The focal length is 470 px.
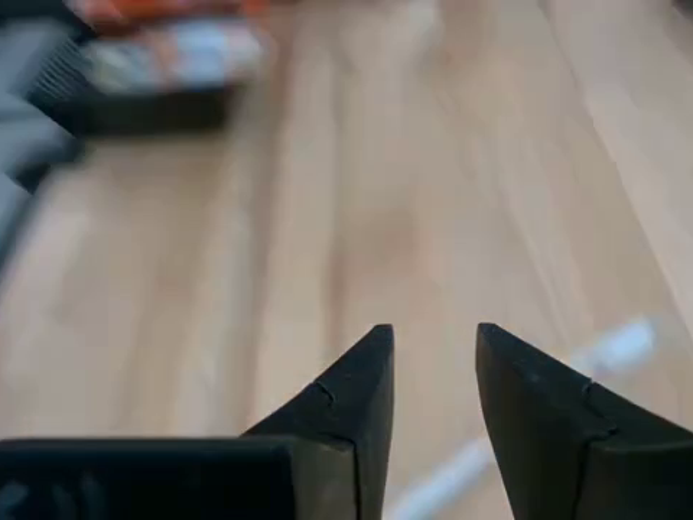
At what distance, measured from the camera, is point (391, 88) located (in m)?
0.391

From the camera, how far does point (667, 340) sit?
0.757 feet

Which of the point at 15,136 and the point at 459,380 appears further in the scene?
the point at 15,136

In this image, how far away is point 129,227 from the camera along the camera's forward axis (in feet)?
1.126

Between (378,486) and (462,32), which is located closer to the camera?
(378,486)

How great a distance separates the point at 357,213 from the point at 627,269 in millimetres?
172

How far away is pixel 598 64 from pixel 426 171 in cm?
18.8

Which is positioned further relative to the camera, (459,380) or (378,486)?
(459,380)

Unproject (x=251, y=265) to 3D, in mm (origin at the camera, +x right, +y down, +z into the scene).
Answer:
(-60, 3, 306)

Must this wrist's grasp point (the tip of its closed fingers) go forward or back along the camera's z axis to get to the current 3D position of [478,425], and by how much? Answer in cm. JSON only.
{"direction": "forward", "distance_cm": 11.6}

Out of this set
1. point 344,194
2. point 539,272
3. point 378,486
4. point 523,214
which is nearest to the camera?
point 378,486

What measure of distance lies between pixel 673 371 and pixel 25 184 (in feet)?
1.537

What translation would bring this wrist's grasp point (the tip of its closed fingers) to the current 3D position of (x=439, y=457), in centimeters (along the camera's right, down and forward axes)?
(2.5, 7.6, 11.1)

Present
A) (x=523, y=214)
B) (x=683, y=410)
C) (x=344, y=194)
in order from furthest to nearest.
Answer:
1. (x=344, y=194)
2. (x=523, y=214)
3. (x=683, y=410)

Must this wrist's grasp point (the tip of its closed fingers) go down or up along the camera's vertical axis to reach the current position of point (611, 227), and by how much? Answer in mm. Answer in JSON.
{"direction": "up", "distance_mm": 39}

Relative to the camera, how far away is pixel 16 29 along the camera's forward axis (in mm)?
560

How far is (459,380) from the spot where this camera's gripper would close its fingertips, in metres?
0.144

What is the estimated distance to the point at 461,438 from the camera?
22.2 cm

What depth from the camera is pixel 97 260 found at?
33.0cm

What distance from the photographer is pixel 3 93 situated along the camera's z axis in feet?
1.576

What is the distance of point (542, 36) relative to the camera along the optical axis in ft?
1.322

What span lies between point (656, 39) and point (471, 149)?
8.36 inches

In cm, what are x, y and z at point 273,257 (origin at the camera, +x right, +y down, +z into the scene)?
(-4.6, -0.1, 30.6)

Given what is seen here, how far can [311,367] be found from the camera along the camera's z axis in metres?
0.258

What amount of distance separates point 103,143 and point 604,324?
0.402m

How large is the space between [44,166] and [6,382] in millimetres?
186

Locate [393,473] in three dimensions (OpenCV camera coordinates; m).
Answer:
(0.023, 0.101, 0.219)
